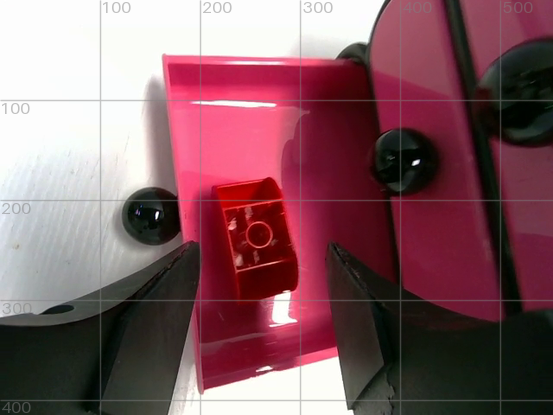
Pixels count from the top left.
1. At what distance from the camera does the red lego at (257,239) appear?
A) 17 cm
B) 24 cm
A)
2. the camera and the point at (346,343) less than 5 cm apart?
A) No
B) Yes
A)
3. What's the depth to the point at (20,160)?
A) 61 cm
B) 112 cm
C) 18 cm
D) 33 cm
C)
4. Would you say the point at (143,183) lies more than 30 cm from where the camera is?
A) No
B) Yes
A)
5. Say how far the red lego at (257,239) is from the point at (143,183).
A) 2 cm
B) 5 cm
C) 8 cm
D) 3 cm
C)
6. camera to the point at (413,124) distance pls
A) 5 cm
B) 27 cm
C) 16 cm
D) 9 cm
C)
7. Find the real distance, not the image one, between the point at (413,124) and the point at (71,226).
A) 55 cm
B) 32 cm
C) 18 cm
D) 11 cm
C)
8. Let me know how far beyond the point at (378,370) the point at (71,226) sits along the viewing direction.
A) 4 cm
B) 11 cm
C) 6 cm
B)
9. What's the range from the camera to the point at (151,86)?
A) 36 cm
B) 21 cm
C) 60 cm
B)
